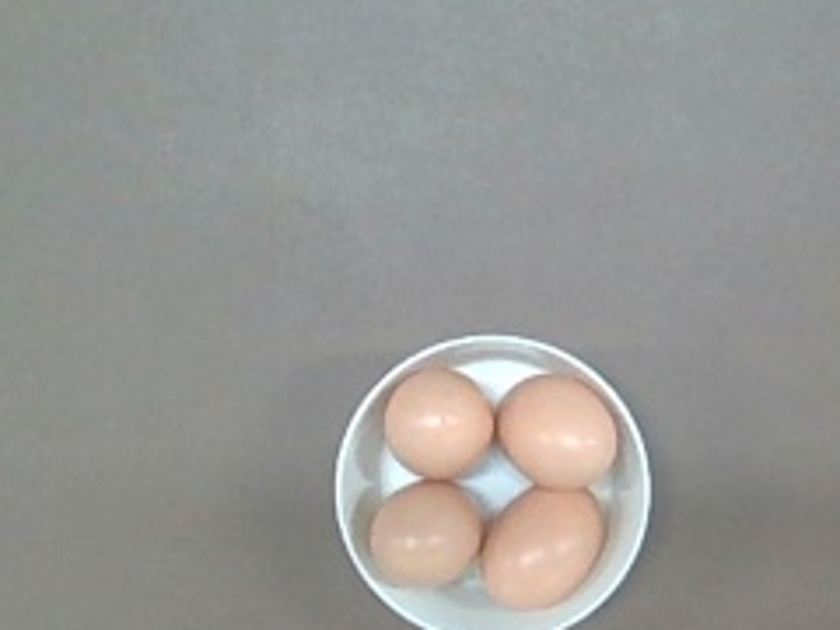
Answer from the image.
Should I tell someone to clear more table space for the bowl at 463,614 than for the top egg at 558,428?
[A] yes [B] no
Answer: A
Compared with the top egg at 558,428, is the bowl at 463,614 the object that calls for a wider grip from the robot hand?
[A] yes [B] no
Answer: A
